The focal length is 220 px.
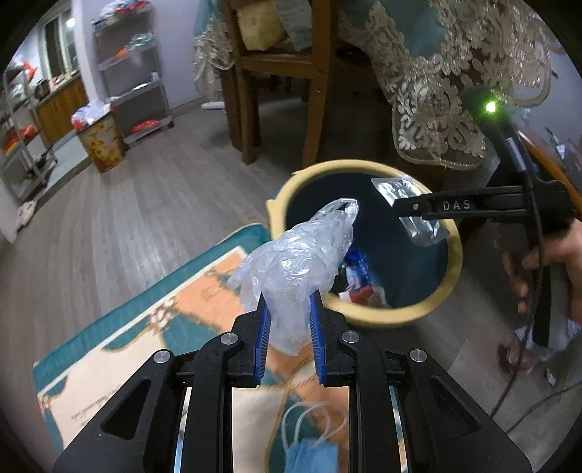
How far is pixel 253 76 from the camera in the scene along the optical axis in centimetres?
55.3

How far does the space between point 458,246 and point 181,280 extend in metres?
0.355

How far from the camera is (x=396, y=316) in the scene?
0.620 feet

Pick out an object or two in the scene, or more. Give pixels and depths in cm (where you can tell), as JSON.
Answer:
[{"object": "hanging lace tablecloth", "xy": [437, 109]}, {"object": "crumpled clear plastic bag", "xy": [295, 262]}, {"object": "rusty tin", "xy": [101, 146]}, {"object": "blue face mask", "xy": [309, 455]}, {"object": "foil pack", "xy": [423, 230], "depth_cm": 20.3}]

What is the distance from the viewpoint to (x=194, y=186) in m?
0.707

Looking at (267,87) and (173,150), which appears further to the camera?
(267,87)

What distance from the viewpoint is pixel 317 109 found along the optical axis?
16.26 inches

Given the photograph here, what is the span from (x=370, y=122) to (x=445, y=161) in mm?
947

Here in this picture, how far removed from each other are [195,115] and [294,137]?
28.24 inches

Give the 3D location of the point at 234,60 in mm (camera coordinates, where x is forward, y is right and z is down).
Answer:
(503, -174, -544)

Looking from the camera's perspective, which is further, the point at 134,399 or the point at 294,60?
the point at 294,60

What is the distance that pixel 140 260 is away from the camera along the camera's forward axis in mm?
530

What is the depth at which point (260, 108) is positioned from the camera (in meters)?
1.117

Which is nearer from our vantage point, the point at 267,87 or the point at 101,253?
the point at 101,253

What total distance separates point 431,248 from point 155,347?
39.3cm

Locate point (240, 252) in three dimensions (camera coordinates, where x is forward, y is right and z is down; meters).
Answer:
(0.267, -0.063, 0.015)

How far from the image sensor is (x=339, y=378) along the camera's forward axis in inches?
2.44

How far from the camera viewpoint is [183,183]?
28.39 inches
